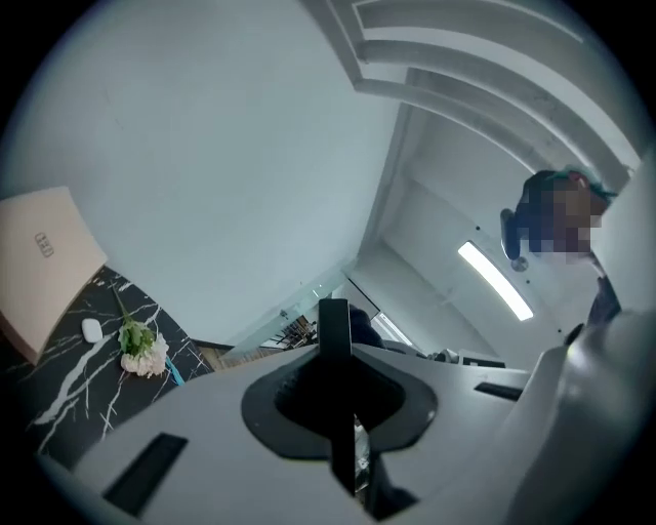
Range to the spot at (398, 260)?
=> The camera is 2.91m from the spot at (398, 260).
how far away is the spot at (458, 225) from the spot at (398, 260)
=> Around 1.32m, point to point.
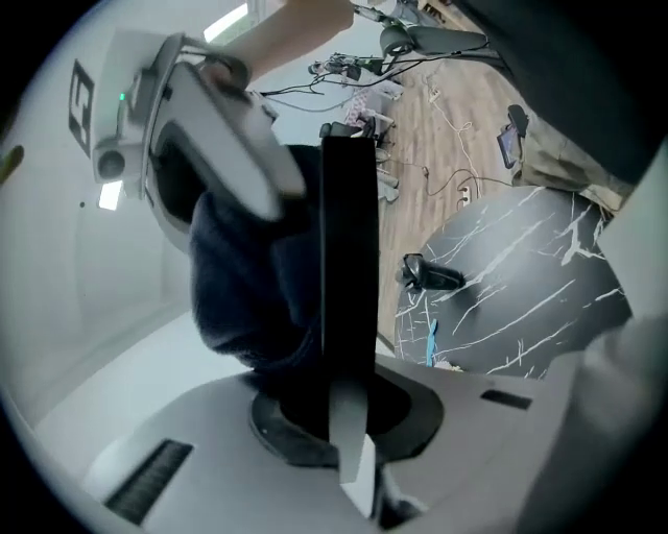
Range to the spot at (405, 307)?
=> The camera is 0.60m from the spot at (405, 307).
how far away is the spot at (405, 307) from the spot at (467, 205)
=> Around 0.43m, point to point.
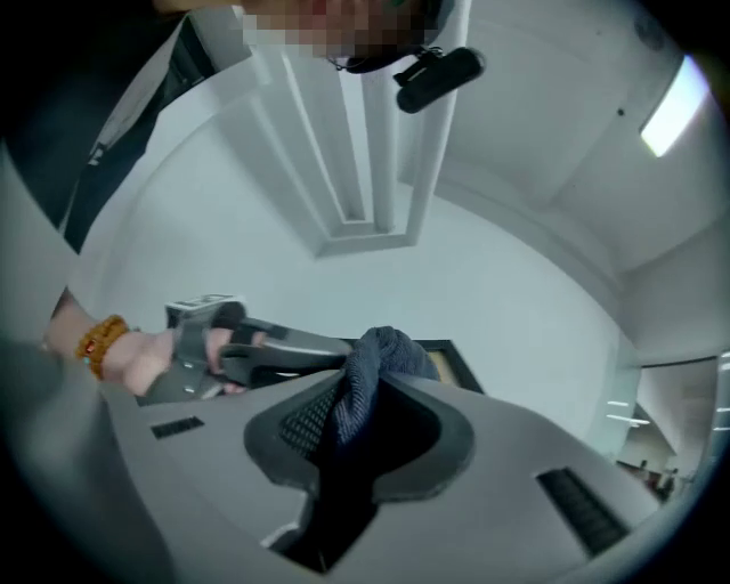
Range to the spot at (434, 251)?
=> The camera is 1.01m from the spot at (434, 251).
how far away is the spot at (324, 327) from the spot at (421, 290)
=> Around 0.59m, point to point.
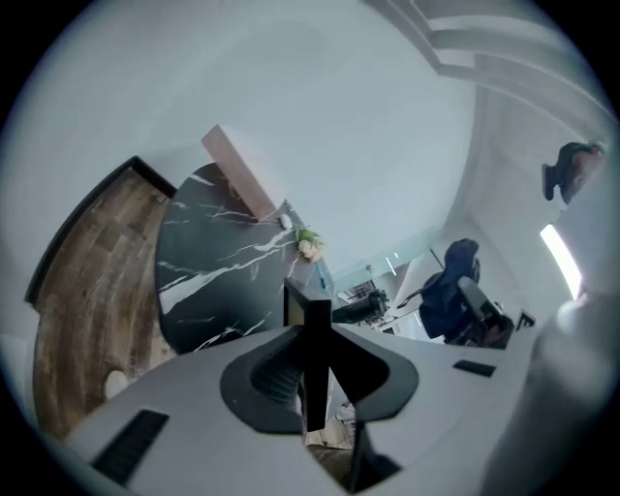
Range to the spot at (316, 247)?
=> The camera is 0.55m from the spot at (316, 247).
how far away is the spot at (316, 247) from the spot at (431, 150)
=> Around 1.30m, point to point.
